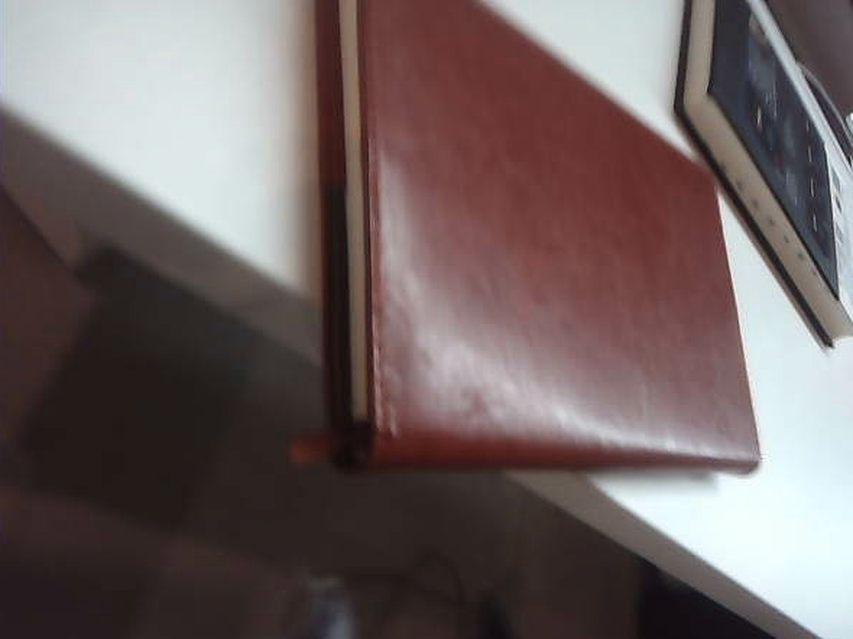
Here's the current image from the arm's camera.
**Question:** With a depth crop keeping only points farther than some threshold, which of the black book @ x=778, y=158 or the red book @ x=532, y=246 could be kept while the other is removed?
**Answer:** The black book

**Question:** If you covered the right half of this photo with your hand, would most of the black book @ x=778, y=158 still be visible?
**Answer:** No

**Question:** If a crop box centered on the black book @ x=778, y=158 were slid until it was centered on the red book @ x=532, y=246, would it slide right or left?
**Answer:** Left

